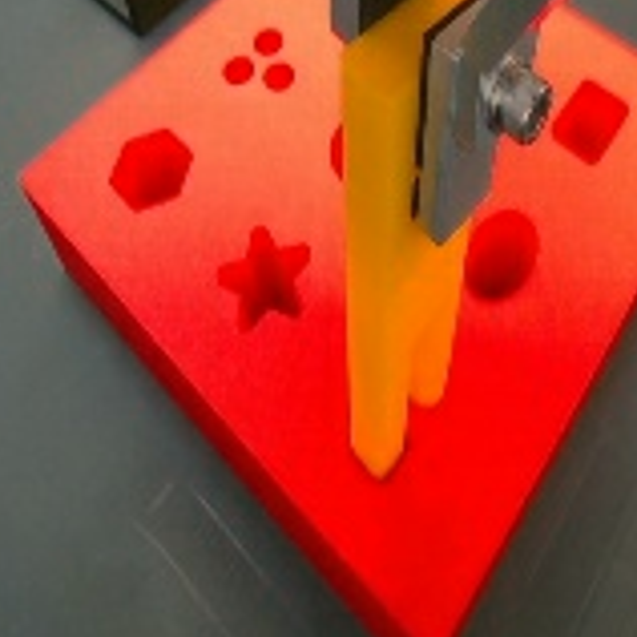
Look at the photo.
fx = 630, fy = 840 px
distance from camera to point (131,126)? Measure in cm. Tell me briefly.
Along the camera's viewing axis, point (131,126) is 28.7 centimeters out.
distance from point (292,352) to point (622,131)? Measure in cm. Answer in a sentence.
Measured point to point, point (292,352) and point (622,131) are 16.4 centimeters apart.
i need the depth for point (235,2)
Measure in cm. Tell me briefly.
Point (235,2) is at a depth of 32.0 centimeters.
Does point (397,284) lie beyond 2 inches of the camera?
Yes.
